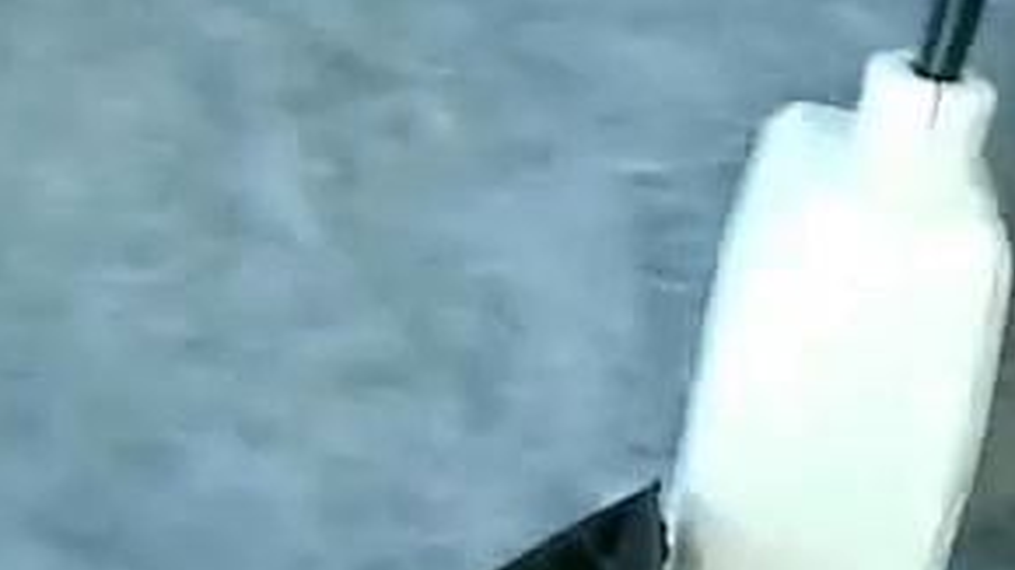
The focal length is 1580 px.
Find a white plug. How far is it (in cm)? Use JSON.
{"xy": [859, 309], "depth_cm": 11.7}
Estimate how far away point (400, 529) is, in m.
0.153
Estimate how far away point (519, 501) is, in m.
0.151
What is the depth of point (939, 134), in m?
0.114
